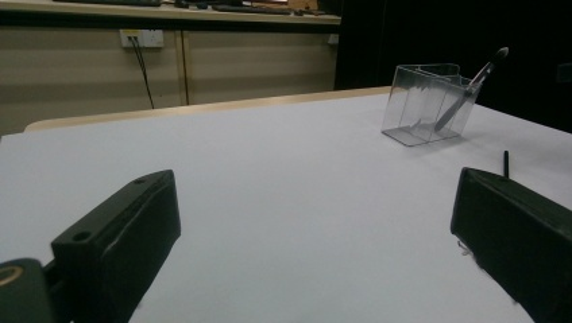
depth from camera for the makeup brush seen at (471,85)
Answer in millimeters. ~400 mm
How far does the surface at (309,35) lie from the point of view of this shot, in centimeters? ~172.0 cm
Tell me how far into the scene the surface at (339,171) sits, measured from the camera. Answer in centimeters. ~33.5 cm
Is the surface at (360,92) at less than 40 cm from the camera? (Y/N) N
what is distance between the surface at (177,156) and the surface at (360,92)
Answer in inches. ~19.8 in
